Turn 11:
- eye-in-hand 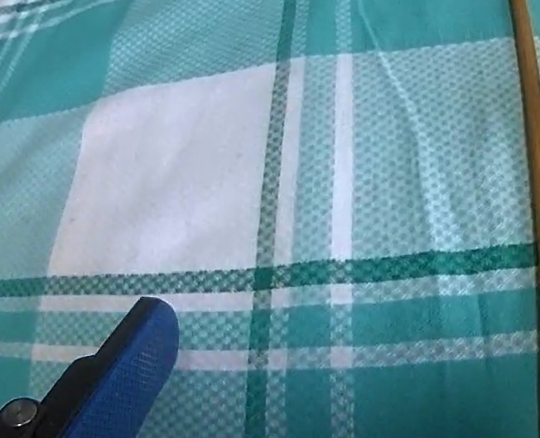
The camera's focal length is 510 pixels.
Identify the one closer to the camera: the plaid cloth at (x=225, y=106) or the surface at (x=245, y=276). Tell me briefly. The surface at (x=245, y=276), I think.
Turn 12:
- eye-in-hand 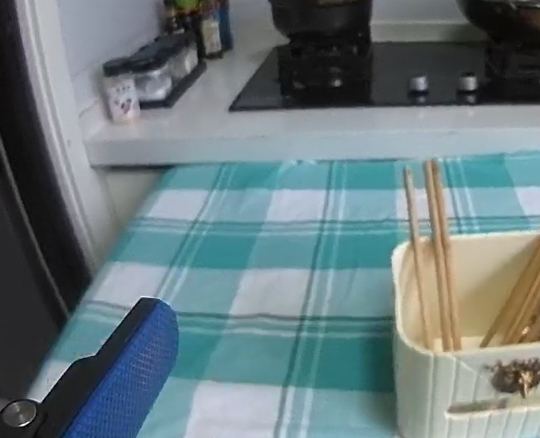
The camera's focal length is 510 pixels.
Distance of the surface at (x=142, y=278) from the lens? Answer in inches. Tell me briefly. Close to 23.9 in.
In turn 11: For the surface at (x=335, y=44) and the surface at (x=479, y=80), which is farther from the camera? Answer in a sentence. It would be the surface at (x=335, y=44).
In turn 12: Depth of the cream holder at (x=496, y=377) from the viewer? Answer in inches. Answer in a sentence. It's about 12.0 in away.
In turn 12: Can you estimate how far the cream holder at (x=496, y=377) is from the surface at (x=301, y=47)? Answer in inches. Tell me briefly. Looks like 31.2 in.
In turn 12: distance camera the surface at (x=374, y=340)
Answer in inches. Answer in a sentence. It's roughly 18.8 in from the lens.
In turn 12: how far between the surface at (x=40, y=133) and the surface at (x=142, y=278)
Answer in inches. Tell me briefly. Looks like 13.9 in.
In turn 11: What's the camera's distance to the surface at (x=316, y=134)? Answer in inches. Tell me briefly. 6.0 in.
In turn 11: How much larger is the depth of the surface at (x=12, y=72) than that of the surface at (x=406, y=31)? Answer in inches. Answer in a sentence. It's 2.7 in farther away.
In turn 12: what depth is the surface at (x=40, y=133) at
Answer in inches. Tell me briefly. Estimated at 30.8 in.
